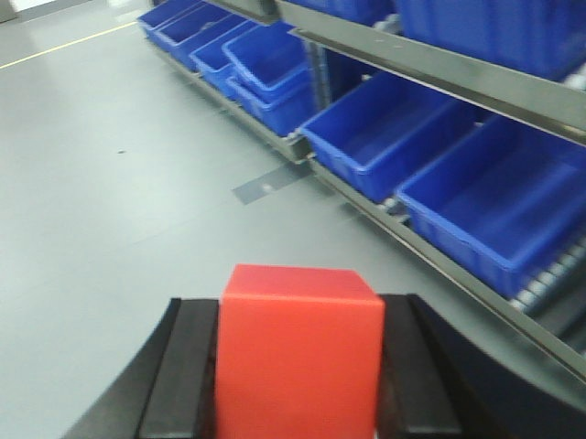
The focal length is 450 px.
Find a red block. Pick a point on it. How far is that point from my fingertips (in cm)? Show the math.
Where the fingertips would meet: at (293, 314), depth ≈ 12.0 cm
Red block: at (299, 336), depth ≈ 9.5 cm
Forward = object depth - fingertip depth = 9.5 - 12.0 = -2.5 cm
Right of the fingertips ≈ 0.1 cm
Down from the fingertips ≈ -0.2 cm
Straight-line distance = √(forward² + right² + down²) = √((-2.5)² + 0.1² + (-0.2)²) = 2.5 cm
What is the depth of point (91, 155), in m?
1.745
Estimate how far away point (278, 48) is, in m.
2.165
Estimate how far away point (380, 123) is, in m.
1.970
